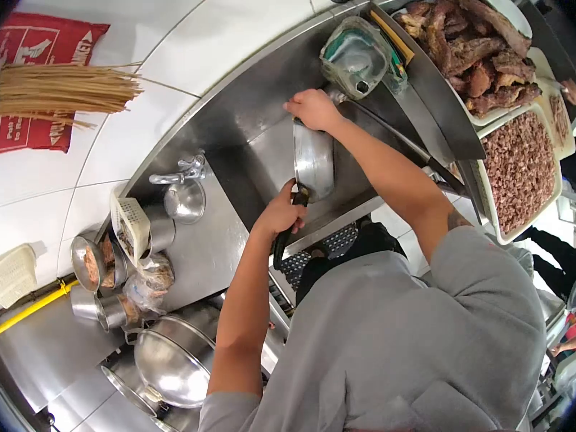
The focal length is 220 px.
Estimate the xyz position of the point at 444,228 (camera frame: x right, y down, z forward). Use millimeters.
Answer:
(216, 17, 252)

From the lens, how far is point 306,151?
0.451 meters

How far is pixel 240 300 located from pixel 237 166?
0.444 meters

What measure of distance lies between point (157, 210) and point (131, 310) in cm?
46.5

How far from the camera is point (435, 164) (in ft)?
1.377

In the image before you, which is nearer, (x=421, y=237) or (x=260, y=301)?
(x=421, y=237)

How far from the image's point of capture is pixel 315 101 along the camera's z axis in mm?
404

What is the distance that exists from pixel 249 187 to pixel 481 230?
0.624m

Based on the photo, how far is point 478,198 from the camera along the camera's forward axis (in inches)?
16.13

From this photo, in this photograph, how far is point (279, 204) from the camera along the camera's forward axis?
43.6cm

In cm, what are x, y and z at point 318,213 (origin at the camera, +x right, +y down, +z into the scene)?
(10.5, -0.9, 77.0)

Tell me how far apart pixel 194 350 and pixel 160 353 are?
0.177 m

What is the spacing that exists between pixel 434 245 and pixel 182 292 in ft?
2.527

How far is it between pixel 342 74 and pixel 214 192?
443 millimetres

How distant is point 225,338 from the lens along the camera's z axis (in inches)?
11.70

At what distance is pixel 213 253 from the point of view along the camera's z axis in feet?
2.087

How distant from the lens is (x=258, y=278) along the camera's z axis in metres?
0.371

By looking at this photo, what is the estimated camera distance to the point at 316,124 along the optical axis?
42.0 centimetres

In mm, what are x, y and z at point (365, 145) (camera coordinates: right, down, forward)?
(141, -127, 375)
